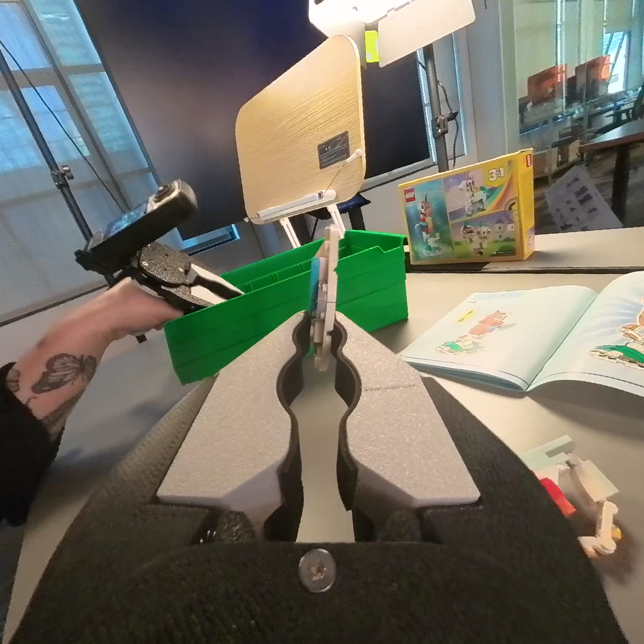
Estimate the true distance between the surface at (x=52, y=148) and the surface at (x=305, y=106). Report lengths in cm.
Roughly 263.0 cm.
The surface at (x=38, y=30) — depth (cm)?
Roughly 224.0 cm.
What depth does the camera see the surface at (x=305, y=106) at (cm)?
Roughly 60.1 cm.
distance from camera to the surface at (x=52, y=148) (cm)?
Roughly 232.5 cm.
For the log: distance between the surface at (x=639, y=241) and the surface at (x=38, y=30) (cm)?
Roughly 337.5 cm.
